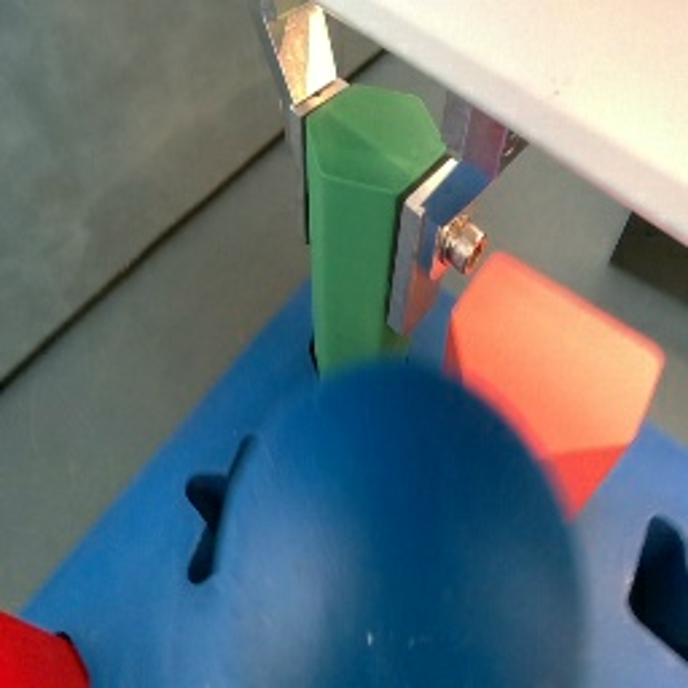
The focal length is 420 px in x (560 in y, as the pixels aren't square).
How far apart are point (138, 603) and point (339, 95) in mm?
146

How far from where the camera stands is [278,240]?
299 mm

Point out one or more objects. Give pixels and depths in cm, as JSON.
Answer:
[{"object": "board", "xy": [151, 525], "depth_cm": 15.5}]

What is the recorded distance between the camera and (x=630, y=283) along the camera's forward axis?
0.259m

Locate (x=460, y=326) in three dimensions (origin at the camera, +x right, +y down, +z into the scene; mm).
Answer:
(37, -5, 125)

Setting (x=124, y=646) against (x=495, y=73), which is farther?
(x=124, y=646)

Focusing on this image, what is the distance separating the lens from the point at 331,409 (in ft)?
0.183

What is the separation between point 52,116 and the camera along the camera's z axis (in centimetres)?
26.5

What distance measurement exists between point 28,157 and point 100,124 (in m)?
0.046

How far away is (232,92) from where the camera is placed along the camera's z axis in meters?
0.328

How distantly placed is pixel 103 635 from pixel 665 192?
172mm

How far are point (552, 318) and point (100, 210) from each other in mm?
277

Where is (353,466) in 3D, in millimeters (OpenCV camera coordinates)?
(2, 11, 52)

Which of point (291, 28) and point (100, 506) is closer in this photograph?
point (291, 28)

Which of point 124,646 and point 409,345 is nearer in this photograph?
point 124,646

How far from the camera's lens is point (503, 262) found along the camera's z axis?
5.33 inches

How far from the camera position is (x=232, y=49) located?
0.329 m

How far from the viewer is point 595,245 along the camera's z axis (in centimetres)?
27.6
